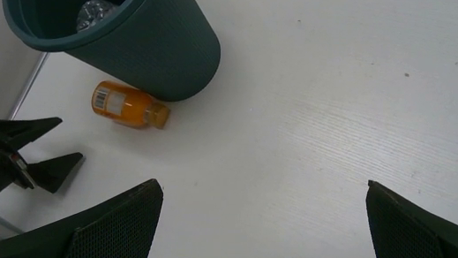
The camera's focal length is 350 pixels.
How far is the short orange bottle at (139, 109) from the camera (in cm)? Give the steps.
Real size ~ 12.5 cm
Edges: (94, 94), (166, 119)
Apparent size = sqrt((166 - 94)**2 + (119 - 94)**2) = 76 px
Depth = focal length * real size / apparent size = 350 * 12.5 / 76 = 57.6 cm
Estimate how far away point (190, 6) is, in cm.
49.3
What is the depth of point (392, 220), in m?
0.115
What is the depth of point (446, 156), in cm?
48.4
